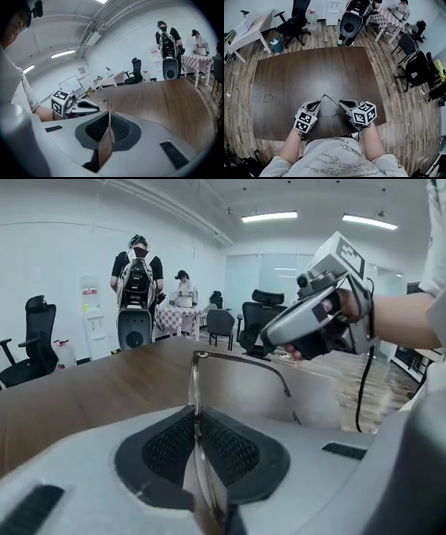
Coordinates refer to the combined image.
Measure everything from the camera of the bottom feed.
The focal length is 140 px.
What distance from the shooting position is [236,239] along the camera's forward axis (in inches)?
134.77

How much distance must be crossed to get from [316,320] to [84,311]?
219.4 centimetres

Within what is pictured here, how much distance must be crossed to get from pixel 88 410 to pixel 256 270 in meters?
4.475

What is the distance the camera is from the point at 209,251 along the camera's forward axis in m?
3.372

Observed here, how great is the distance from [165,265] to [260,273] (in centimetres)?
269.9

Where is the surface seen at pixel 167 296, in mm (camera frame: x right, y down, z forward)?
(-1128, -1245, 2558)

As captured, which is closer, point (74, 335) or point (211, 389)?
point (211, 389)

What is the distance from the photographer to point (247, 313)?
1528 millimetres

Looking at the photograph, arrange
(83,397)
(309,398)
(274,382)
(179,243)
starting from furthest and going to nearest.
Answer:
(179,243)
(274,382)
(309,398)
(83,397)

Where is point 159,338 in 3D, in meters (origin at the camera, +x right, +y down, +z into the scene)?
(-1.301, -0.365, 2.643)

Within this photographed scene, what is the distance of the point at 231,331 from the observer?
6.777 ft

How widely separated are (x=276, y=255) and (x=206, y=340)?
121.83 inches

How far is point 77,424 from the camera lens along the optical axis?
0.188m

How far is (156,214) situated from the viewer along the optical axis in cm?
164.2

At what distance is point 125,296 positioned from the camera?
912 mm

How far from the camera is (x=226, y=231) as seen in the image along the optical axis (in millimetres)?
3346
